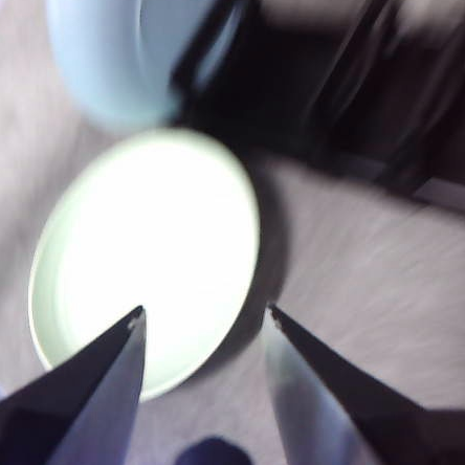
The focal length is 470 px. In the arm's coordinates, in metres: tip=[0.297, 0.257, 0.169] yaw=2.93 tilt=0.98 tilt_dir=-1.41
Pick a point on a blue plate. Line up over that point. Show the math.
Blue plate: at (125, 49)
Where the gripper would land: (339, 401)
Error right in the image ≈ -0.073 m
Error up in the image ≈ 0.183 m
Image right, in the arm's axes = (cos(yaw), sin(yaw)) = (cos(2.93), sin(2.93)) = (-0.978, 0.210)
Image up, in the arm's axes = (-sin(yaw), cos(yaw)) = (-0.210, -0.978)
Move = error right · image right + error up · image up = -0.073 · (-0.978, 0.210) + 0.183 · (-0.210, -0.978) = (0.033, -0.194) m
Goal = tip + move = (0.297, 0.257) + (0.033, -0.194) = (0.330, 0.063) m
Distance to move = √(0.033² + (-0.194)²) = 0.197 m
Lined up already (within 0.02 m)? 0.197 ≥ 0.02, so no
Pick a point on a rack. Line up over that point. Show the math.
Rack: at (366, 91)
Where the gripper would land: (339, 401)
Error right in the image ≈ 0.046 m
Error up in the image ≈ 0.179 m
Image right, in the arm's axes = (cos(yaw), sin(yaw)) = (cos(2.93), sin(2.93)) = (-0.978, 0.210)
Image up, in the arm's axes = (-sin(yaw), cos(yaw)) = (-0.210, -0.978)
Move = error right · image right + error up · image up = 0.046 · (-0.978, 0.210) + 0.179 · (-0.210, -0.978) = (-0.083, -0.165) m
Goal = tip + move = (0.297, 0.257) + (-0.083, -0.165) = (0.214, 0.092) m
Distance to move = √((-0.083)² + (-0.165)²) = 0.185 m
Lined up already (within 0.02 m)? 0.185 ≥ 0.02, so no
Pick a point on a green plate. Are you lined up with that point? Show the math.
Green plate: at (151, 253)
Where the gripper would land: (339, 401)
Error right in the image ≈ -0.129 m
Error up in the image ≈ 0.114 m
Image right, in the arm's axes = (cos(yaw), sin(yaw)) = (cos(2.93), sin(2.93)) = (-0.978, 0.210)
Image up, in the arm's axes = (-sin(yaw), cos(yaw)) = (-0.210, -0.978)
Move = error right · image right + error up · image up = -0.129 · (-0.978, 0.210) + 0.114 · (-0.210, -0.978) = (0.102, -0.139) m
Goal = tip + move = (0.297, 0.257) + (0.102, -0.139) = (0.399, 0.118) m
Distance to move = √(0.102² + (-0.139)²) = 0.172 m
Lined up (within 0.02 m)? 0.172 ≥ 0.02, so no
